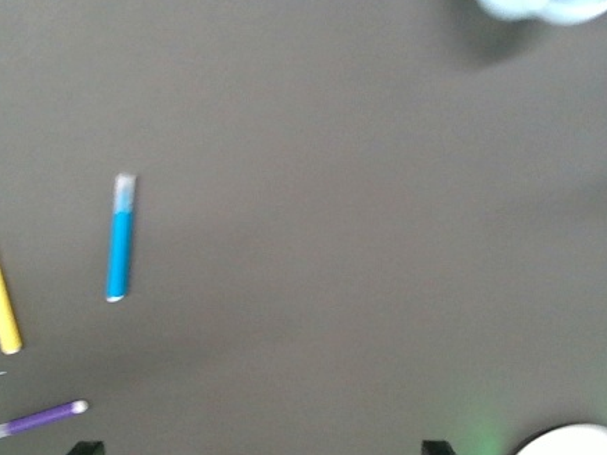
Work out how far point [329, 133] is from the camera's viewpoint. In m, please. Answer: Depth: 0.505 m.
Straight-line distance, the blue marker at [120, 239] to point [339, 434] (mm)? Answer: It comes to 344 mm.
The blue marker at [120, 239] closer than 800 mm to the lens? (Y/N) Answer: Y
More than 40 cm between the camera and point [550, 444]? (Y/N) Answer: Y
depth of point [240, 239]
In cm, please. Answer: It's about 53.8 cm away.
